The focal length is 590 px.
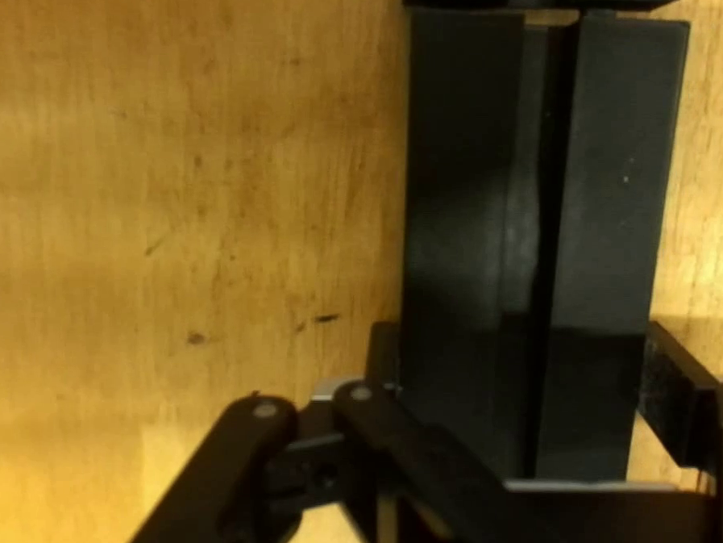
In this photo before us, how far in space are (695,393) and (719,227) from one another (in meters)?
0.057

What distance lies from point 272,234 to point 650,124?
9.9 centimetres

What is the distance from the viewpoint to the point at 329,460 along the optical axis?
0.381ft

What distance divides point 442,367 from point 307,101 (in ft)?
0.251

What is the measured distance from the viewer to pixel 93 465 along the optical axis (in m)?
0.181

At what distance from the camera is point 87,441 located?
17.9cm

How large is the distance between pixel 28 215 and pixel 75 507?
0.088m

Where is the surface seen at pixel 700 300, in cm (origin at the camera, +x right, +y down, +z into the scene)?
(9.6, 0.8, 16.1)

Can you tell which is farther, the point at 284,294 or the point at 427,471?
the point at 284,294

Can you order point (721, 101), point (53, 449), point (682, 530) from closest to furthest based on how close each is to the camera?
1. point (682, 530)
2. point (721, 101)
3. point (53, 449)

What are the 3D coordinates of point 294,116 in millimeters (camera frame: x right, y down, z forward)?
(-17, -40, 154)

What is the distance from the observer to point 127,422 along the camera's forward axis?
17.7cm

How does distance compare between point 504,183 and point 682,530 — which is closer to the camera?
point 682,530

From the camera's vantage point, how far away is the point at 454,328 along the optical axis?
0.148 meters

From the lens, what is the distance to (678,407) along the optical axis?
0.428 ft

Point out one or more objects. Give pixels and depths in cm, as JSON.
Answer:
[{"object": "grooved block", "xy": [465, 220], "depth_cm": 14.1}]

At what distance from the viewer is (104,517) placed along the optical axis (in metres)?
0.185

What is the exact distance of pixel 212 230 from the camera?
16.2 cm
